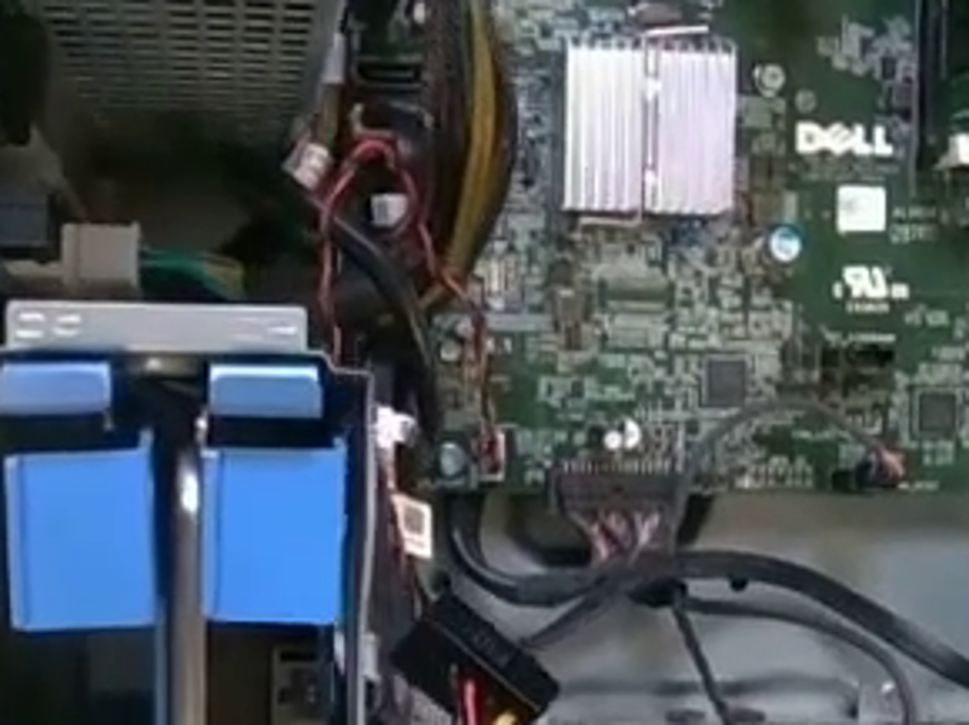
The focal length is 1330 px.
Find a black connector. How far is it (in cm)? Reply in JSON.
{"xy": [449, 653], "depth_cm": 20.0}
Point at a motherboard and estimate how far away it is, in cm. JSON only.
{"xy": [947, 35], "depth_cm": 33.4}
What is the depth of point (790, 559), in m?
0.36
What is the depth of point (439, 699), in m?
0.20
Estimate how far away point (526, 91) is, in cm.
33.4
